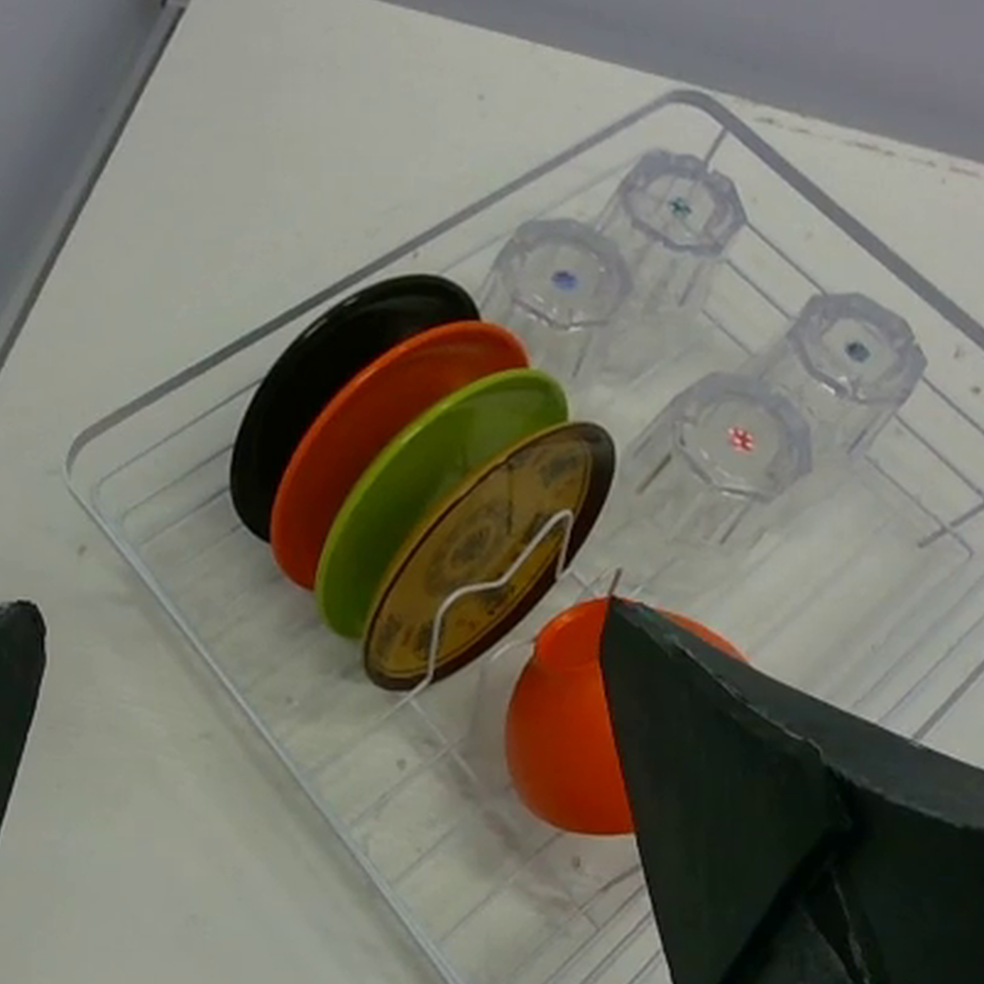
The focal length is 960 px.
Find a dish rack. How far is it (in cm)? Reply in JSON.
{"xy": [879, 603], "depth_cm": 52.3}
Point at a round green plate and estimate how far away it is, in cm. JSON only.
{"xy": [510, 405], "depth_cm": 40.8}
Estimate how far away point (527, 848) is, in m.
0.448
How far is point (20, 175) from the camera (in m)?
0.573
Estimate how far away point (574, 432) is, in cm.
39.7
